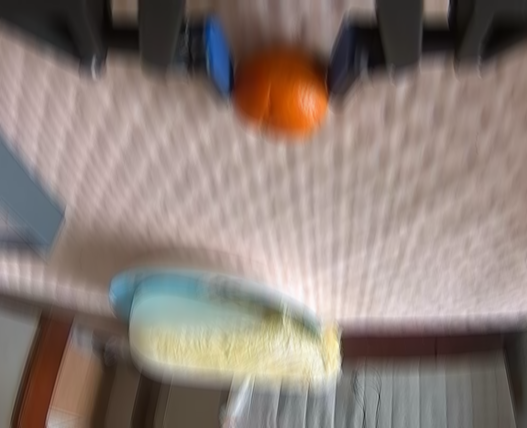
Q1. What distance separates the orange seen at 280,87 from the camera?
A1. 135 mm

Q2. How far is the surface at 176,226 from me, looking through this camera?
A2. 294 mm

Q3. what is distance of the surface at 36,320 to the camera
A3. 2413 mm

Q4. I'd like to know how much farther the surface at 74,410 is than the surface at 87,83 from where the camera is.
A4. 2489 mm

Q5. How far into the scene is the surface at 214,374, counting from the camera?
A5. 336 mm

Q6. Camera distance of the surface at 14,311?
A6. 2479 mm

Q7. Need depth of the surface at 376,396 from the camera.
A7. 1444 mm

